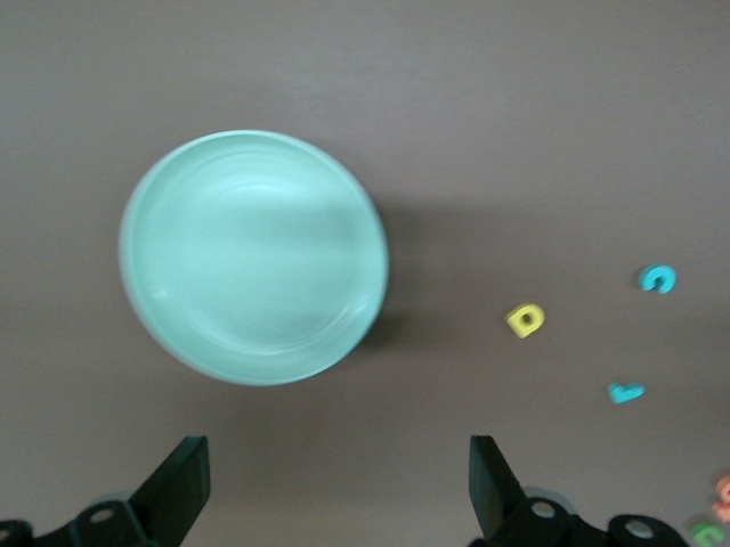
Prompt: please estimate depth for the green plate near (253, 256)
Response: 13.8 inches.

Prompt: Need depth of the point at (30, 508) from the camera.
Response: 16.7 inches.

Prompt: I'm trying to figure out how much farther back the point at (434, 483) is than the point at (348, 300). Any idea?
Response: 2.5 inches.

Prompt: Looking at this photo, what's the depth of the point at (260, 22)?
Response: 12.2 inches.

